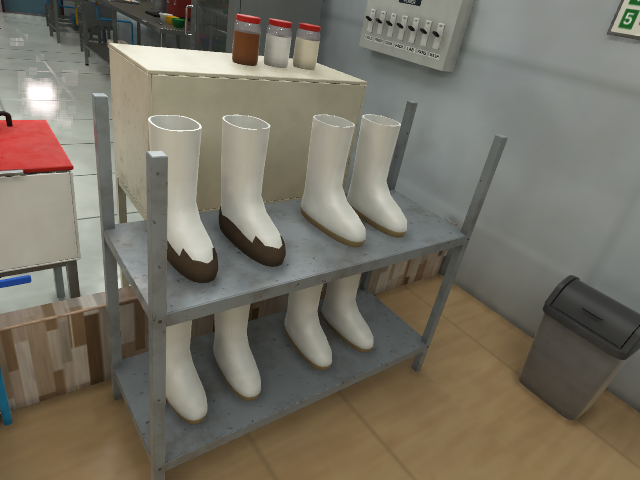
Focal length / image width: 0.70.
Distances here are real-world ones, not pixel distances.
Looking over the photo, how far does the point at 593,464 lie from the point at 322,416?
0.984 metres

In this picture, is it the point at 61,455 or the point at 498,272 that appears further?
the point at 498,272

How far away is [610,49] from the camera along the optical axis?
175.4cm

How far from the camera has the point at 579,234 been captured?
6.426 feet

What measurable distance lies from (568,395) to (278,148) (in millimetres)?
1459

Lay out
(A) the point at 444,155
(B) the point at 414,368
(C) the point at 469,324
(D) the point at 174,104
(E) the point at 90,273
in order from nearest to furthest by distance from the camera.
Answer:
(D) the point at 174,104, (B) the point at 414,368, (E) the point at 90,273, (C) the point at 469,324, (A) the point at 444,155

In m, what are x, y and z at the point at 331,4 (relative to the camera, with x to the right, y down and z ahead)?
(0.076, -1.551, 2.971)

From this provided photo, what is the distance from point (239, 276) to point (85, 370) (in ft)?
2.530

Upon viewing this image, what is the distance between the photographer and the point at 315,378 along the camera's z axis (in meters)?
1.539

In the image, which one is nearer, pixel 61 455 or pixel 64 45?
pixel 61 455

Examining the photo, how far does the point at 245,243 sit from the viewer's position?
3.910 feet

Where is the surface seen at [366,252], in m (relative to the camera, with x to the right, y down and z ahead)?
(0.137, 0.037, 1.333)

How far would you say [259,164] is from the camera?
1.180m

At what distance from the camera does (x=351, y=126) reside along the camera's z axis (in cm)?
130.9

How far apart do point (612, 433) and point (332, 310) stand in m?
1.190

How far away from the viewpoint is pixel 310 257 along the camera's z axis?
125.3 cm

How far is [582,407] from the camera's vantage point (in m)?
1.733

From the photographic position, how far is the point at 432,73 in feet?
7.967

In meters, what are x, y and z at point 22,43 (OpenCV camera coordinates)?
(-4.059, -2.681, 6.154)

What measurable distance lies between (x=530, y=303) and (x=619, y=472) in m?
0.788

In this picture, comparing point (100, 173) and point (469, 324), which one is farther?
point (469, 324)

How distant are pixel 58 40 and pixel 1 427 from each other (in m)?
6.880

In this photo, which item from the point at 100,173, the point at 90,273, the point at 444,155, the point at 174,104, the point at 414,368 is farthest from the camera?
the point at 444,155
